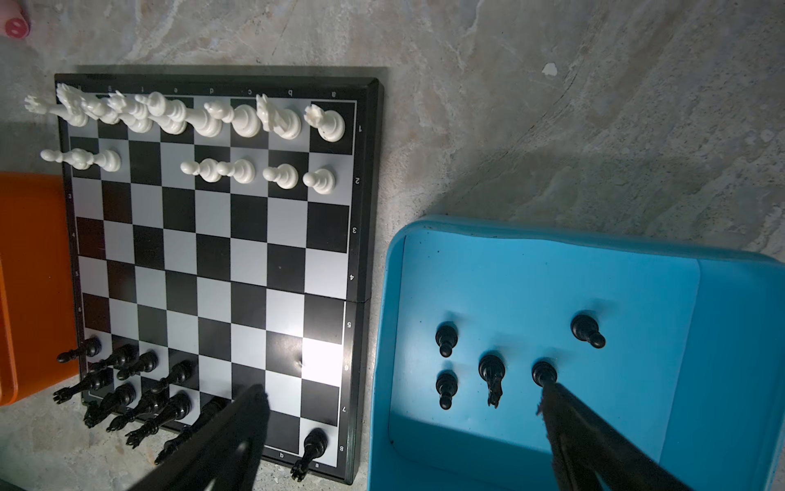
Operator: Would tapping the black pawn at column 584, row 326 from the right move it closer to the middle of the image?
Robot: yes
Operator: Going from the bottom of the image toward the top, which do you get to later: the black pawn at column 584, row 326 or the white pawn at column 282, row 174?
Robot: the white pawn
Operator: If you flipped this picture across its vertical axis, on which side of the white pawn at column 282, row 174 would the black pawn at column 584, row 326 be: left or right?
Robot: left
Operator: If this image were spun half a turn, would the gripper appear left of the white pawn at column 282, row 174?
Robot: yes
